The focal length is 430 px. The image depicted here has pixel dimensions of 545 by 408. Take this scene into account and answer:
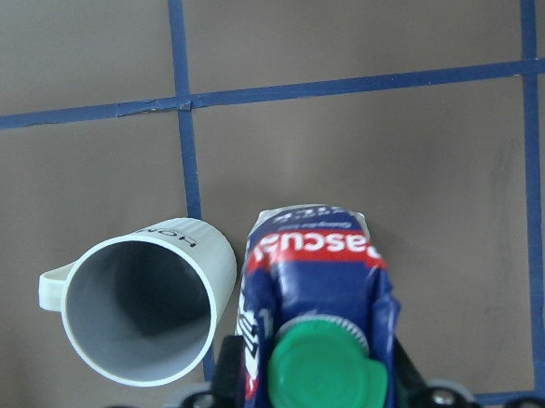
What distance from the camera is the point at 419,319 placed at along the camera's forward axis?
318 millimetres

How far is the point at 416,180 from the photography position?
12.11 inches

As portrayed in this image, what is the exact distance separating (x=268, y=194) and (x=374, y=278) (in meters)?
0.179

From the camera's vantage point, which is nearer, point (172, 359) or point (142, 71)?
point (172, 359)

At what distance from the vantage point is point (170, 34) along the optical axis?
30.8cm

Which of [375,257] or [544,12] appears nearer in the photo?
[375,257]

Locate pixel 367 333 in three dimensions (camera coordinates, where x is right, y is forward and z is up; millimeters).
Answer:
(31, 140, -42)

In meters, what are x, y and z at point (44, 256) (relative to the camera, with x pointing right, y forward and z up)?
(-0.174, 0.331, -0.040)

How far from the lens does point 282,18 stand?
11.88 inches

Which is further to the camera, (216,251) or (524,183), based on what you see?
(524,183)

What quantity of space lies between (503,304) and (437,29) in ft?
0.659

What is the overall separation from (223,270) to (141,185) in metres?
0.100

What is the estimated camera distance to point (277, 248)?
15.2cm

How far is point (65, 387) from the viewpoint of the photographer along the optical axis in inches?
13.46

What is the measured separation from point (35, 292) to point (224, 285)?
0.173m

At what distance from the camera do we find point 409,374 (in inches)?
4.93

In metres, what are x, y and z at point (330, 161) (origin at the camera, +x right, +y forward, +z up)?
(0.041, 0.310, 0.030)

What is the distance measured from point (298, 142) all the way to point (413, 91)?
87 mm

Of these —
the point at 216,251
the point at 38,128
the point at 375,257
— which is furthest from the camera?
the point at 38,128

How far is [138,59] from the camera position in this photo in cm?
31.1

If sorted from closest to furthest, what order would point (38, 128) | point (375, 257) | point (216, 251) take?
1. point (375, 257)
2. point (216, 251)
3. point (38, 128)

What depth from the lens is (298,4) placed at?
300 mm

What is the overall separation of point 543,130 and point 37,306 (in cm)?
39.4
